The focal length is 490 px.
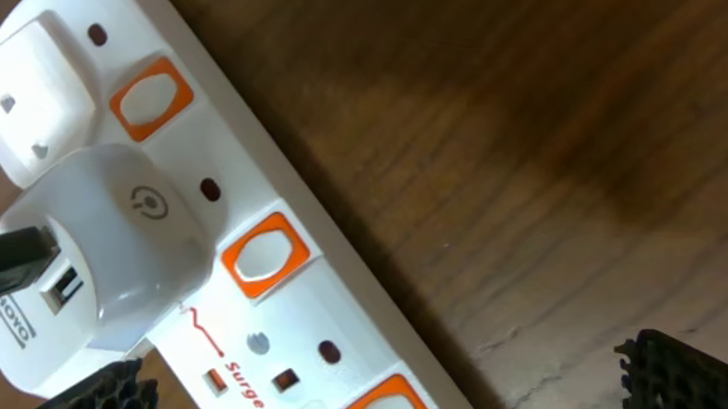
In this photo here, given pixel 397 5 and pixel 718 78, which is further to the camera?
pixel 397 5

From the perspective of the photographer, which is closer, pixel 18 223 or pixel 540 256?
pixel 18 223

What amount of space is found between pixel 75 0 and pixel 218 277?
8.7 centimetres

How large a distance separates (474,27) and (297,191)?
65 mm

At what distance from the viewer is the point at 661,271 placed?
12.1 cm

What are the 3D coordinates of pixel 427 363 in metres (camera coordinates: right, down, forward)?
(0.018, 0.045, 0.137)

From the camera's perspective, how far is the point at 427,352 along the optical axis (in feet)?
0.462

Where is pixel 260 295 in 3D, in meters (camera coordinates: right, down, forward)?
(-0.028, 0.025, 0.133)

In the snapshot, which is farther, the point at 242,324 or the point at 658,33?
the point at 242,324

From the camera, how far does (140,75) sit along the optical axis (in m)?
0.134

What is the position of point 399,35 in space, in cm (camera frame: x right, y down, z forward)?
(0.9, -4.5, 13.1)

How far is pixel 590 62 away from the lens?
0.117m

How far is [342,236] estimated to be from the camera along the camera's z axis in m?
0.144

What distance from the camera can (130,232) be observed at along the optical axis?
106 millimetres

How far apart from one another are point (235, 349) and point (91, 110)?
0.258 ft

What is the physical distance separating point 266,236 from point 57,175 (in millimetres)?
51

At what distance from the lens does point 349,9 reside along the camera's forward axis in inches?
5.26

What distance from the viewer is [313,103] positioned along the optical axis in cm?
14.3

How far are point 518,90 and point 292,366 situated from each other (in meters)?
0.094

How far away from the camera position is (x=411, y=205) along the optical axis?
13.9cm

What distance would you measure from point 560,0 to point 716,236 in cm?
6.8
